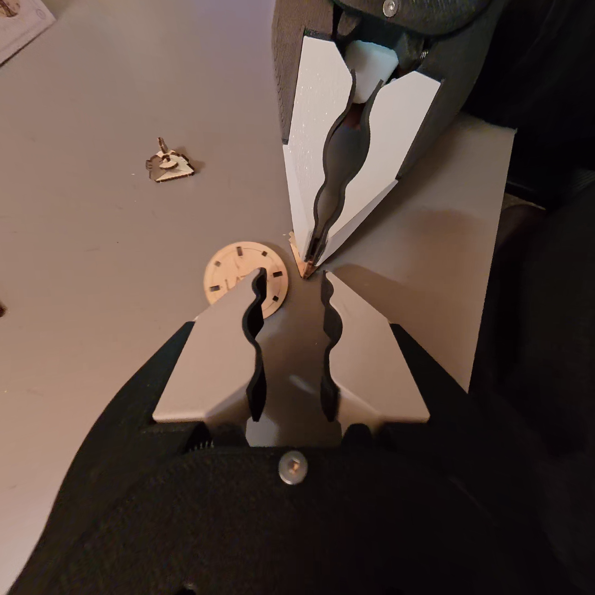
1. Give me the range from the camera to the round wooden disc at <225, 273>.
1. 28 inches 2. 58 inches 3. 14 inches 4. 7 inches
4
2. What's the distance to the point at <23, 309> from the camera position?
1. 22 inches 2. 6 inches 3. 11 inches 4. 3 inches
2
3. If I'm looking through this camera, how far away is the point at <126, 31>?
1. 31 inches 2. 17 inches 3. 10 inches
3
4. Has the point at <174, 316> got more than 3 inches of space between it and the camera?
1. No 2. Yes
2
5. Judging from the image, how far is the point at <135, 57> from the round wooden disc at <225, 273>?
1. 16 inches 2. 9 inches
2
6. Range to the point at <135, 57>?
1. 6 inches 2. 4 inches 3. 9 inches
3
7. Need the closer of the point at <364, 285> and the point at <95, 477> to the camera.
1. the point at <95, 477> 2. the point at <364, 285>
1
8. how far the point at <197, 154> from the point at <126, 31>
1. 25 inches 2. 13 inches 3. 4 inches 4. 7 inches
4
